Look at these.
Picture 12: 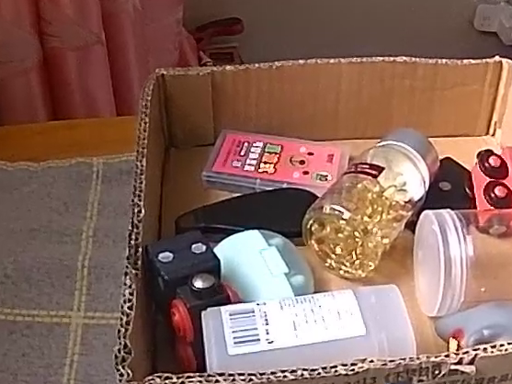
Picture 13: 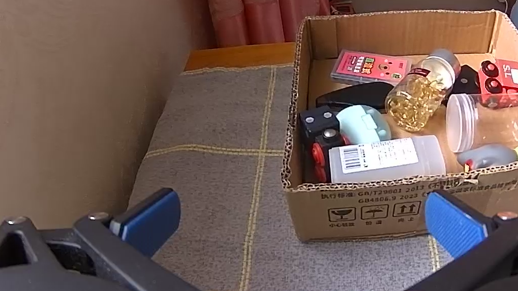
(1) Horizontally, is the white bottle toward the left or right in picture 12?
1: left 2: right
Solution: 2
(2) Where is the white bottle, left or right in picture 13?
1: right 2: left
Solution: 1
